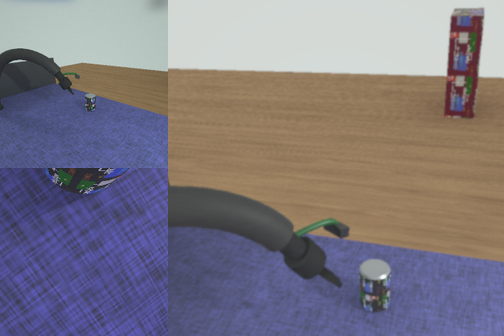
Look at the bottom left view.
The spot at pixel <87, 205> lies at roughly 22.9 cm from the camera.
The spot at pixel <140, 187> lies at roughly 23.8 cm from the camera.
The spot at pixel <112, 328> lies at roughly 23.9 cm from the camera.
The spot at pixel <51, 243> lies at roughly 22.5 cm from the camera.
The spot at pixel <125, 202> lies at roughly 23.6 cm from the camera.
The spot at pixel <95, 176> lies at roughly 16.1 cm from the camera.
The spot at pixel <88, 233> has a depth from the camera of 23.0 cm.
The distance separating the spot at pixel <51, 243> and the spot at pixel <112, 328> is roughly 10.2 cm.
